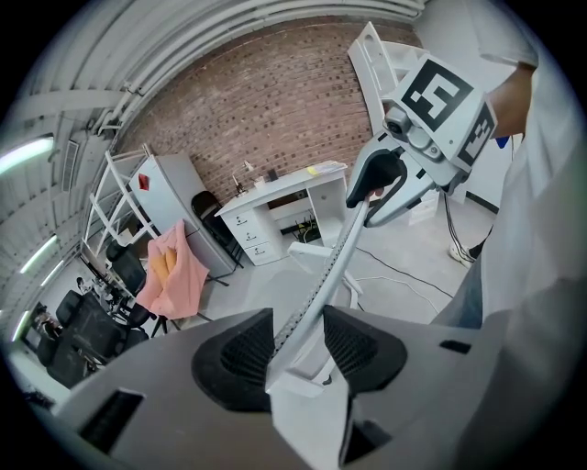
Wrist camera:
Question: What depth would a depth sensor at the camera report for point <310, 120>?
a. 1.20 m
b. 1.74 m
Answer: a. 1.20 m

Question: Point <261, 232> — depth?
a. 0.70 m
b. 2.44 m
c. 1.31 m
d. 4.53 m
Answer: c. 1.31 m

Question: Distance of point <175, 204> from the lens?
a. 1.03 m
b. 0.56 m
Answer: a. 1.03 m

